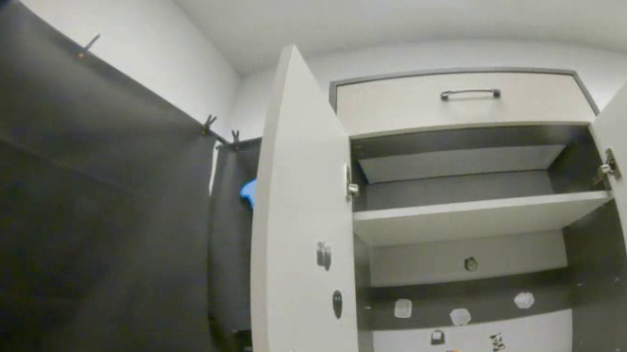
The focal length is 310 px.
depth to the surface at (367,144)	0.546 metres
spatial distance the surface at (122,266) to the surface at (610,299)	1.128 metres
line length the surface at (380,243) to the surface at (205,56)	2.151 metres
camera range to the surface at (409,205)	0.660 metres
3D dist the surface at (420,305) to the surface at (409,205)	0.259 metres
